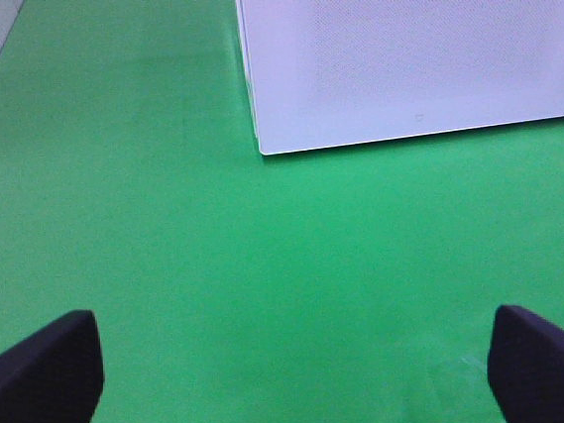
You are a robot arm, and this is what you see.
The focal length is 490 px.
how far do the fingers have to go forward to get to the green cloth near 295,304 265 mm
